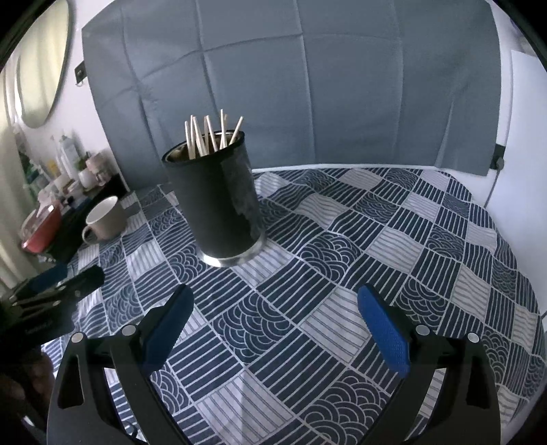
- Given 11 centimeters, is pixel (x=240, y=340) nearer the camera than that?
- No.
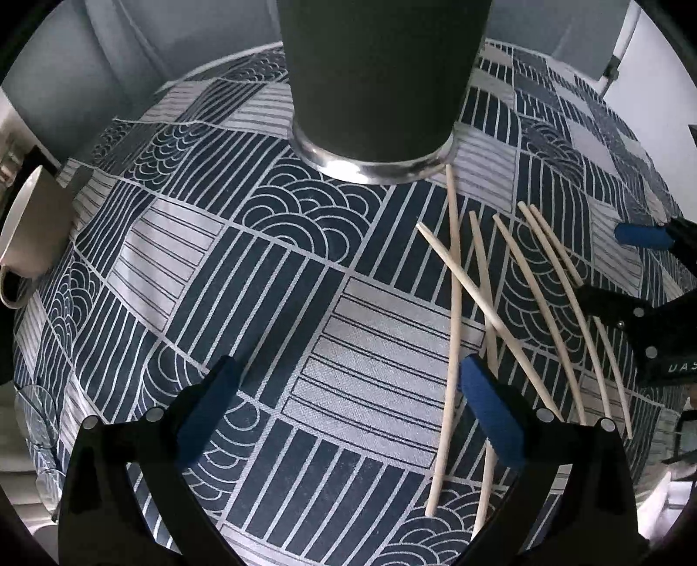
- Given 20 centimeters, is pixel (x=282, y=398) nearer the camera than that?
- Yes.
